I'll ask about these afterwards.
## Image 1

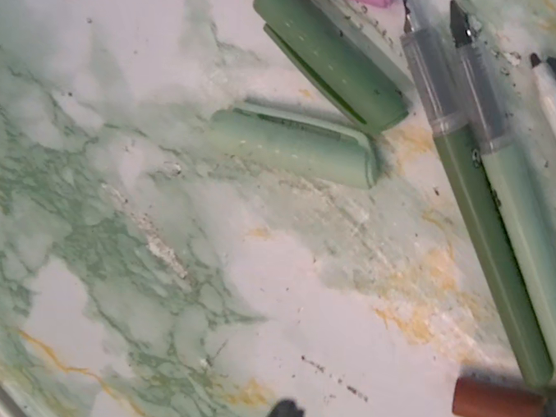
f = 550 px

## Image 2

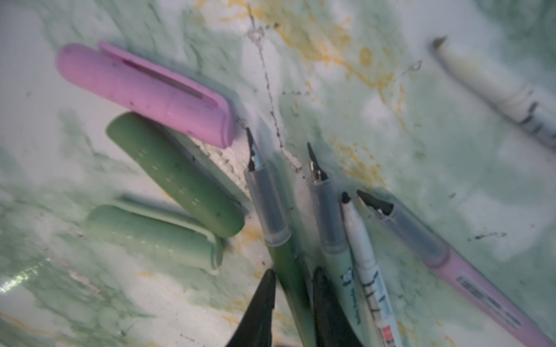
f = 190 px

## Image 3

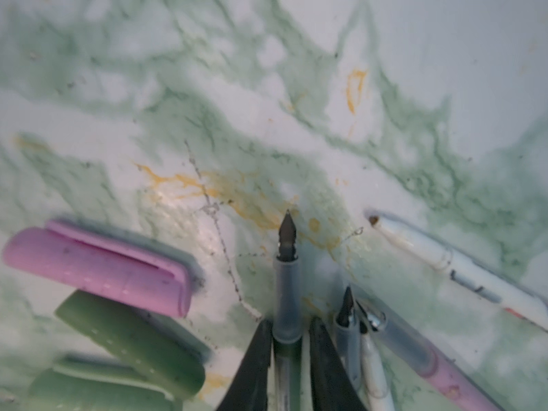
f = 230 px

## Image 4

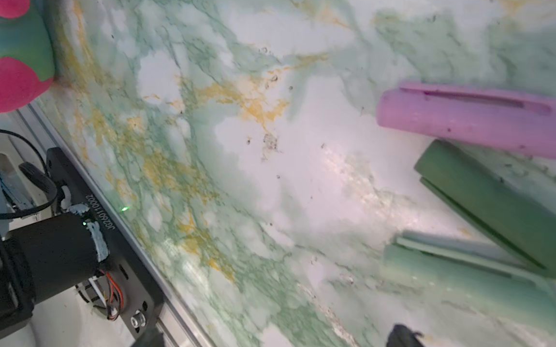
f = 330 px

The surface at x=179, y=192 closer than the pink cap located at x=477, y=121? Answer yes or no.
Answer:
no
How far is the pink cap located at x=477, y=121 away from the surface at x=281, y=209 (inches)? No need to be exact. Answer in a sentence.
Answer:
In the real scene, the pink cap located at x=477, y=121 and the surface at x=281, y=209 are separated by 4 inches, point to point.
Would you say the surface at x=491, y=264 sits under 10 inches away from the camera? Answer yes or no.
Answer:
yes
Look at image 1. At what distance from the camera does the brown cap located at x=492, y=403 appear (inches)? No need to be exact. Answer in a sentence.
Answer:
The brown cap located at x=492, y=403 has a depth from the camera of 7 inches.
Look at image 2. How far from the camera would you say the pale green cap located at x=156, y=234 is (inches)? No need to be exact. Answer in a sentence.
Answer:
The distance from the camera to the pale green cap located at x=156, y=234 is 3 inches.
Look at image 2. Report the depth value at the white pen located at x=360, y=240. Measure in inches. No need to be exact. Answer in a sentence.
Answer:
The depth of the white pen located at x=360, y=240 is 3 inches.
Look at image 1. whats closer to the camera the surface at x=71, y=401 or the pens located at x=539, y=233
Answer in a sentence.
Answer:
In the comparison between the surface at x=71, y=401 and the pens located at x=539, y=233, the closer to the camera is the pens located at x=539, y=233.
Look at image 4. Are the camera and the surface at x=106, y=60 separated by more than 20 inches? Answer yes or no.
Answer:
no
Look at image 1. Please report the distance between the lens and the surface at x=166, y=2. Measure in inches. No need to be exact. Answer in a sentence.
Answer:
The surface at x=166, y=2 lies at roughly 8 inches from the camera.
